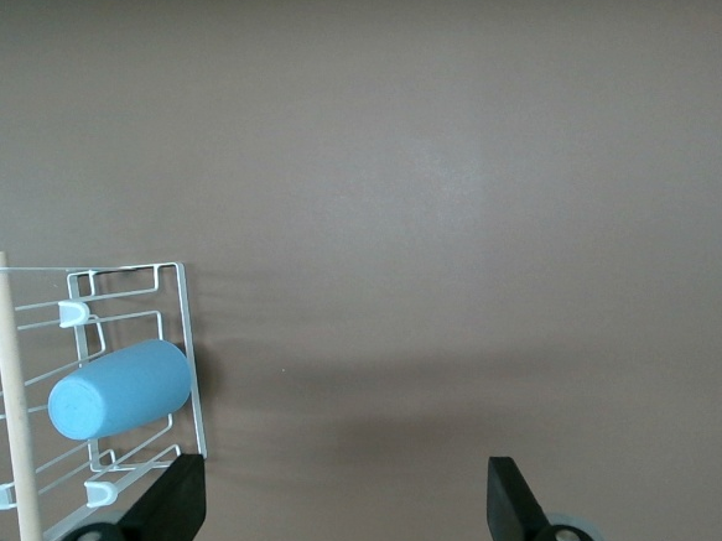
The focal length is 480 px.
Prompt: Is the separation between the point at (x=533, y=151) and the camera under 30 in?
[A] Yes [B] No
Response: A

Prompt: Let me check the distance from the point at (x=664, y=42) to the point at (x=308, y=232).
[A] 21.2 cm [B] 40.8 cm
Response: B

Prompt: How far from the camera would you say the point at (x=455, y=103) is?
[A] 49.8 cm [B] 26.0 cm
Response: A

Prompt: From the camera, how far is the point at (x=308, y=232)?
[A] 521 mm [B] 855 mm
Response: A

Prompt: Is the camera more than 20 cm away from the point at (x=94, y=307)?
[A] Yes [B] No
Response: A

